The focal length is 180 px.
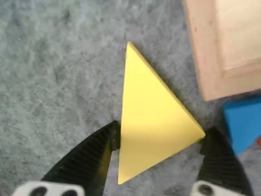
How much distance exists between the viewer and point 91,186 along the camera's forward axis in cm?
7.7

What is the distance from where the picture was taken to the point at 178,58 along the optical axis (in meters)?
0.091

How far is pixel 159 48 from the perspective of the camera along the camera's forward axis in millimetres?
88

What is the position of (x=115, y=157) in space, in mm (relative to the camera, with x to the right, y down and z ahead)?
(-13, 41, 128)

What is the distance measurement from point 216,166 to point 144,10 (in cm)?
7.6

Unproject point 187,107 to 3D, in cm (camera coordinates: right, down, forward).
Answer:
(3.0, 0.6, 10.4)

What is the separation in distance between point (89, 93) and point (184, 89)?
5.2cm

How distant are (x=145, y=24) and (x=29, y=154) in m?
0.120

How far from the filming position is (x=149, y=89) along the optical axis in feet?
0.303

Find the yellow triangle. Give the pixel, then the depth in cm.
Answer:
[153,123], 10.2 cm

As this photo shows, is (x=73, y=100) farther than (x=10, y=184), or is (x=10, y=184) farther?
(x=10, y=184)

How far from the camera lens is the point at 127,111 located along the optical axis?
0.100m

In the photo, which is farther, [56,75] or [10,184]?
[10,184]

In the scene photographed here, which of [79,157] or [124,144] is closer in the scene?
[79,157]

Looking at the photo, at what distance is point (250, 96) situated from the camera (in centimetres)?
9.7

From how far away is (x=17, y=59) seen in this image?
97mm

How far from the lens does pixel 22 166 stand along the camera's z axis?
14.0cm

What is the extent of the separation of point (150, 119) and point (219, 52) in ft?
0.156
